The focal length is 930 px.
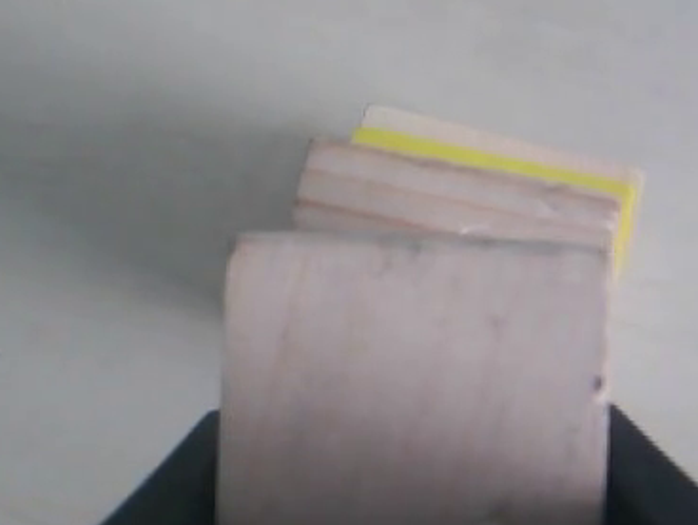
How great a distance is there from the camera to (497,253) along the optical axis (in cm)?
9.8

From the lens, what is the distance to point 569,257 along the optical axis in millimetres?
97

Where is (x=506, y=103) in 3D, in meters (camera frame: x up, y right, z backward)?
(0.057, 0.057, -0.332)

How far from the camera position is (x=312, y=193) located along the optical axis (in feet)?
0.49

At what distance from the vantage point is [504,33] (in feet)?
1.09

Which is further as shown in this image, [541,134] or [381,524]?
[541,134]

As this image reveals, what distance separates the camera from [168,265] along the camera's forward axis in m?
0.35

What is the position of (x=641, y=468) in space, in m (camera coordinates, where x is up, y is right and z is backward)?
(-0.022, 0.031, -0.099)

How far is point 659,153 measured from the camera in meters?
0.33

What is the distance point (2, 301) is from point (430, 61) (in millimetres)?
181

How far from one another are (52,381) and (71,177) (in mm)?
75

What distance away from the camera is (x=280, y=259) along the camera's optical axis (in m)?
0.10

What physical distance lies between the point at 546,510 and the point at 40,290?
290mm

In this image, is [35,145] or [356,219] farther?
[35,145]

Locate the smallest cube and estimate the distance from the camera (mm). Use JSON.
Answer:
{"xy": [411, 446], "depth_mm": 101}

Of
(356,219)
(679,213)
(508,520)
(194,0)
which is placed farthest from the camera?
(194,0)

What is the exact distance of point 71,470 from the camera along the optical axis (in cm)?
35.2

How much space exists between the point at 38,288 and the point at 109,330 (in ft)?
0.10
